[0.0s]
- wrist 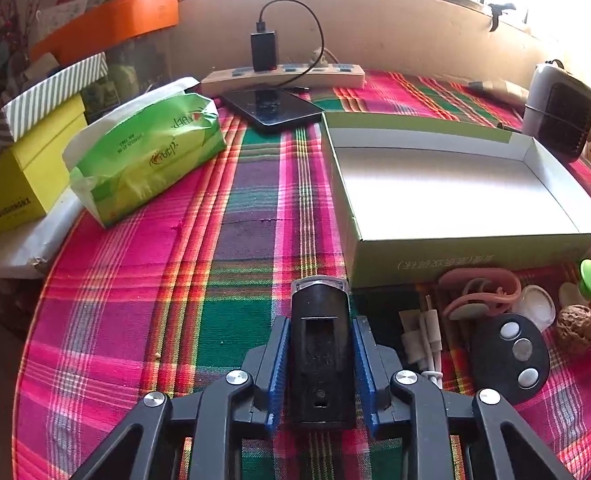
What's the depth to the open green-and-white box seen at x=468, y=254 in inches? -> 4.7 inches.
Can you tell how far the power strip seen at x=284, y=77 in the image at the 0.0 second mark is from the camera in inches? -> 14.3 inches.
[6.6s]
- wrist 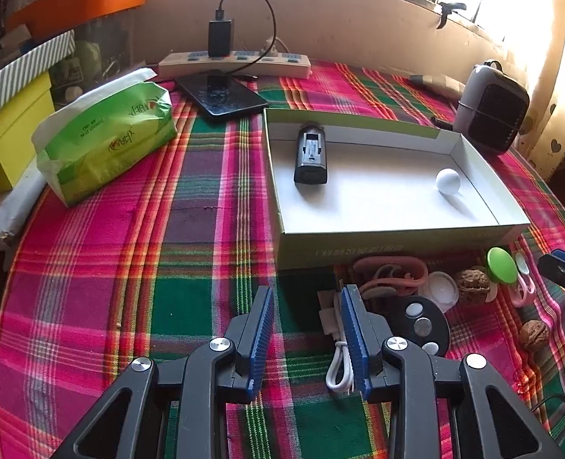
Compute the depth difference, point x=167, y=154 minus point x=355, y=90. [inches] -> -6.2 inches.
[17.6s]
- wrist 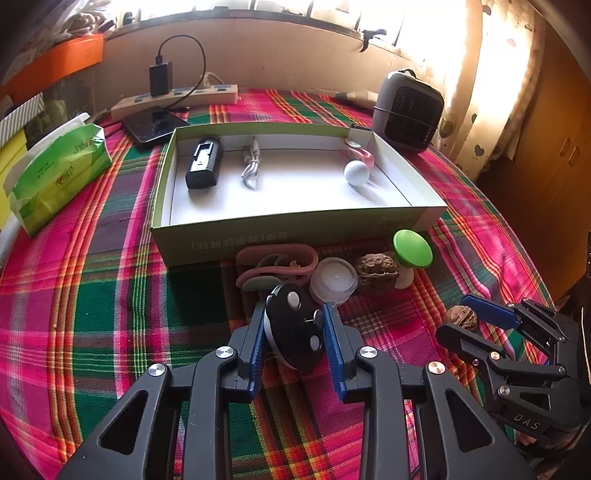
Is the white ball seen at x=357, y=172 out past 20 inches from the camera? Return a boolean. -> False
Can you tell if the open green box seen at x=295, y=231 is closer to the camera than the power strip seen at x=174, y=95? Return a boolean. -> True
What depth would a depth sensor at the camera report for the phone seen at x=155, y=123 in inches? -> 9.5 inches.
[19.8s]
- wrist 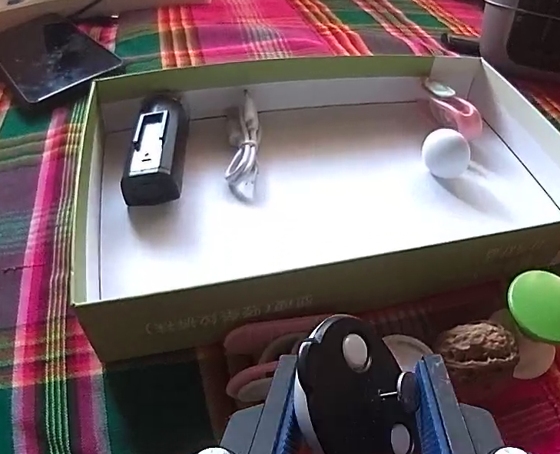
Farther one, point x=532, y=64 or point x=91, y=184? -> Point x=532, y=64.
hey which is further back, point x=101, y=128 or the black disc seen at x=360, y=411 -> Point x=101, y=128.
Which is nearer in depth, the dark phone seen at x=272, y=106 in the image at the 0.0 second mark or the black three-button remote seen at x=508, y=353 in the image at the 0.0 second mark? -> The black three-button remote.
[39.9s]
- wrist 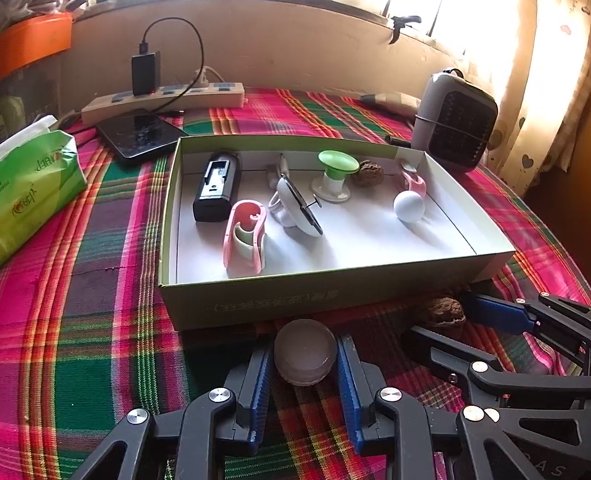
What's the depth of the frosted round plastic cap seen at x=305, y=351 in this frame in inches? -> 4.2 inches.
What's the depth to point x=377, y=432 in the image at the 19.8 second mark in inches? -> 3.9 inches.
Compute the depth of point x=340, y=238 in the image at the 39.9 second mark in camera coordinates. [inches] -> 7.4 inches.
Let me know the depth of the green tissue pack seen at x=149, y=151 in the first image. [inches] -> 7.5 inches.
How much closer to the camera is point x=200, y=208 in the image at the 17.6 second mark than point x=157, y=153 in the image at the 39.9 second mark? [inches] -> 2.7 inches.
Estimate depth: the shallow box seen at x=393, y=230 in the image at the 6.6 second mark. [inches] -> 5.7 inches.
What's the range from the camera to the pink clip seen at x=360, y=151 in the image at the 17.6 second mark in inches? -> 9.6 inches.
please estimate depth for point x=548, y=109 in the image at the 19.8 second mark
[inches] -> 12.4 inches.
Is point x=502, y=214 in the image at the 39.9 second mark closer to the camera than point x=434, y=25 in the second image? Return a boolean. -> True
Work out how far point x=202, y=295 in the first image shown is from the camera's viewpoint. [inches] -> 5.6 inches.
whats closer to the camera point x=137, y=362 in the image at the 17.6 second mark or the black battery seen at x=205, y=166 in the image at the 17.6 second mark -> Point x=137, y=362 in the image at the 17.6 second mark.
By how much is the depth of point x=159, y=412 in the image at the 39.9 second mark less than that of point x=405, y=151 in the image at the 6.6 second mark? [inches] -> 6.9 inches.
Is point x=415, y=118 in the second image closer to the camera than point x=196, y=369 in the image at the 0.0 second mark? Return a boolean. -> False
